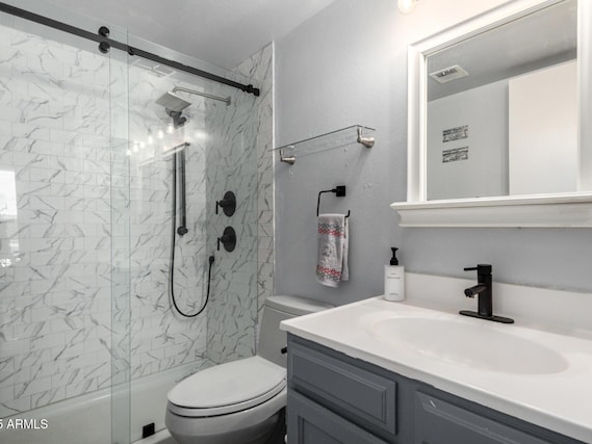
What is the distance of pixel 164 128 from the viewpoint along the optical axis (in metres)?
2.03

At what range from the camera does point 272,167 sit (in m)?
2.02

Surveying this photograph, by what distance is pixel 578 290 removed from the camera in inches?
35.2

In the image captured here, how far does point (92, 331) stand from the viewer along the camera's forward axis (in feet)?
6.85

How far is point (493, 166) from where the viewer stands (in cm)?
107

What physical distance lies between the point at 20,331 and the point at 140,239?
77 centimetres

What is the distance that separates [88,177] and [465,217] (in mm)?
2149

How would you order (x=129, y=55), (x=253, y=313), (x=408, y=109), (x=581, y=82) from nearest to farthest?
1. (x=581, y=82)
2. (x=408, y=109)
3. (x=129, y=55)
4. (x=253, y=313)

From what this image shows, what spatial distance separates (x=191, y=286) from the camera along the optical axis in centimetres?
226

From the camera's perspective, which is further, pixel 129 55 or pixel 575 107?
pixel 129 55

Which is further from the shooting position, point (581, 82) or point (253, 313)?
point (253, 313)

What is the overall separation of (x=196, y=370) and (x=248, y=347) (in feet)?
1.54

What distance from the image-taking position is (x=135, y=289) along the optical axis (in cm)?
211

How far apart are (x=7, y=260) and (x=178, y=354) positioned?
1134 millimetres

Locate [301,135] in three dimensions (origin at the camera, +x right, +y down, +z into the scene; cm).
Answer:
(3, -48, 181)

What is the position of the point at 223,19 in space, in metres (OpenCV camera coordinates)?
(-0.40, -1.13, 1.82)

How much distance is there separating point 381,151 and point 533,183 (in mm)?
587

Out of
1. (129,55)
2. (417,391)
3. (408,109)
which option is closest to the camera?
(417,391)

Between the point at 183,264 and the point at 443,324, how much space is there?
1.72 metres

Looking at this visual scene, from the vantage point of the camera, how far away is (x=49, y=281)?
6.39ft

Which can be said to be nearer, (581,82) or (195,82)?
(581,82)

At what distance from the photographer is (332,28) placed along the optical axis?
1641mm

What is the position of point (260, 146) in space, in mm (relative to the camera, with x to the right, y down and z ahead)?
(-225, -490, 2109)
